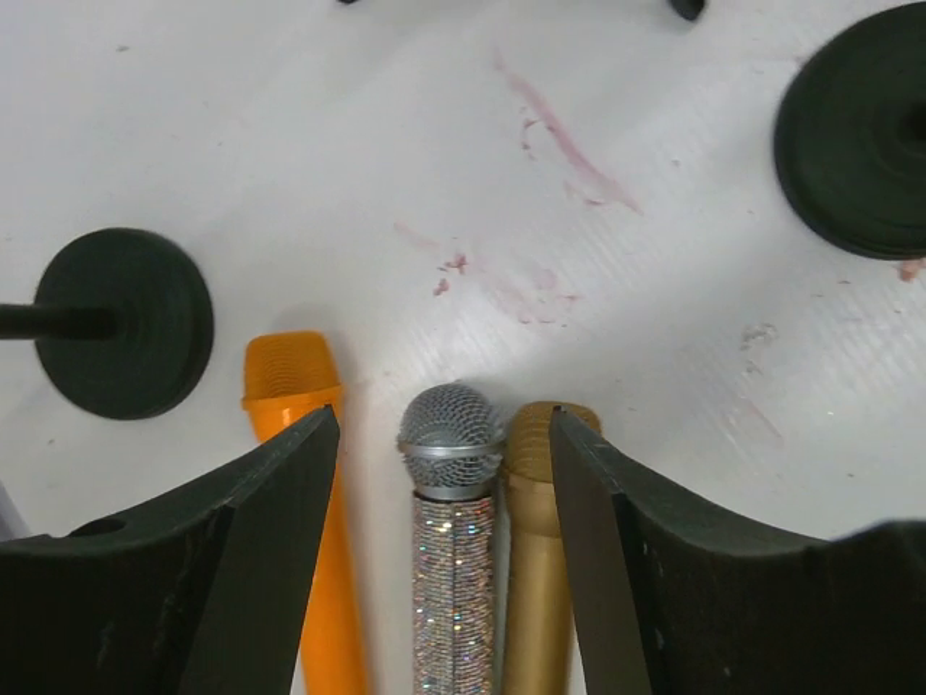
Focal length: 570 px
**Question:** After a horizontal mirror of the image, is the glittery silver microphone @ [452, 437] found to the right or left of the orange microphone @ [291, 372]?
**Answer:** left

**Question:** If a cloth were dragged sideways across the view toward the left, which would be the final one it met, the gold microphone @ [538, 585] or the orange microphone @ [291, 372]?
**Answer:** the orange microphone

